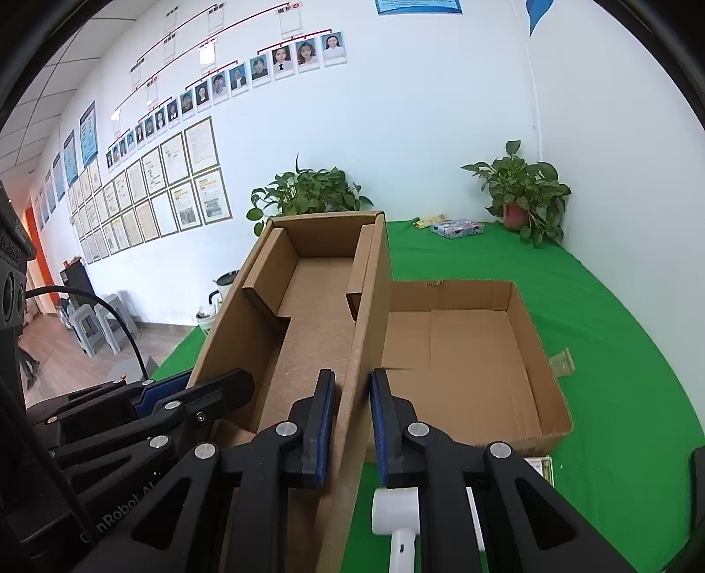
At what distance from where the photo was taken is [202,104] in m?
1.150

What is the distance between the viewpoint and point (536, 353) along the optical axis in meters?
0.440

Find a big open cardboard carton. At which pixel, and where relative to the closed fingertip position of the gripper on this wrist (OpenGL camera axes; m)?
[467,344], offset (0.248, -0.048, -0.430)

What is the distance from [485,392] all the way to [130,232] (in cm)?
290.4

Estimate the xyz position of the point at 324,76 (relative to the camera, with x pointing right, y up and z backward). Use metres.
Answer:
(-0.146, 1.138, -0.985)

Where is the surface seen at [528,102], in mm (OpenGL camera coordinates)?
(827, 966, -813)

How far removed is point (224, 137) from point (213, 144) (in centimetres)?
10.0

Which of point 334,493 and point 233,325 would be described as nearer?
point 334,493

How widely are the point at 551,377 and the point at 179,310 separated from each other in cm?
267.3

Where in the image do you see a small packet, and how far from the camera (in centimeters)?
(456,229), 114.0 centimeters

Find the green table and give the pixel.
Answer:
(617,335)

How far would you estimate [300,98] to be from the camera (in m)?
1.074

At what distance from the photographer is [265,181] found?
1.374 m

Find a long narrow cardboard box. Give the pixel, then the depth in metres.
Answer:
[309, 326], 0.170 metres

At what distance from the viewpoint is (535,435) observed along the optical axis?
13.55 inches

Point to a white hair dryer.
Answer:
(397, 516)

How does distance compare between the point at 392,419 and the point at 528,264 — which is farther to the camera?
the point at 528,264

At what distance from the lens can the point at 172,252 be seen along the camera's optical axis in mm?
1827

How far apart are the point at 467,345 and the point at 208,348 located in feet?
1.780

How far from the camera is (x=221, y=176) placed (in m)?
1.400

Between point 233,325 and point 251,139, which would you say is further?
point 251,139

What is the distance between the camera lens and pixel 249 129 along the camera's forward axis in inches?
47.58
